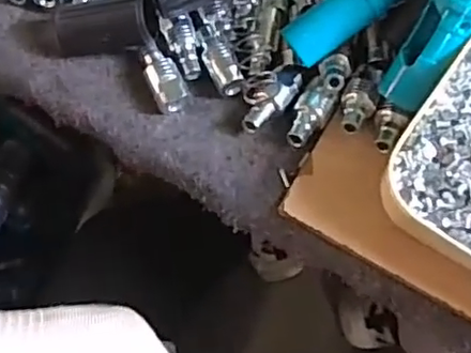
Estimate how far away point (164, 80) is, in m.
0.411
